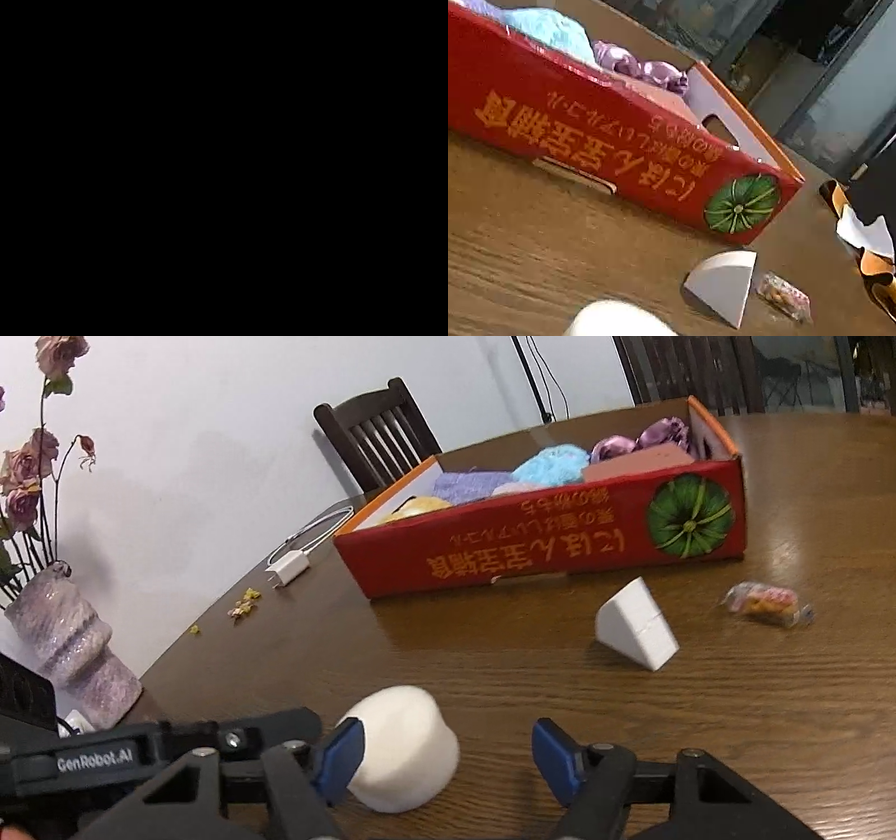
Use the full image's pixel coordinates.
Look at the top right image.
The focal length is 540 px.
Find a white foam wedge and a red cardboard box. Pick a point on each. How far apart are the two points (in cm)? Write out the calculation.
White foam wedge: pixel (724, 288), depth ≈ 30.5 cm
Red cardboard box: pixel (555, 122), depth ≈ 30.4 cm
Gap in the image plane ≈ 13.6 cm
Depth gap = 30.5 - 30.4 = 0.1 cm
Distance = √(gap in the image plane² + depth gap²) = √(13.6² + 0.1²) = 13.6 cm
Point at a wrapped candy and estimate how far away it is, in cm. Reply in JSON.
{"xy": [786, 299], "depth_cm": 36.5}
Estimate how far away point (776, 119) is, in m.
2.790
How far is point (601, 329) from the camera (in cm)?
18.3
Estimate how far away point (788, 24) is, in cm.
294.2
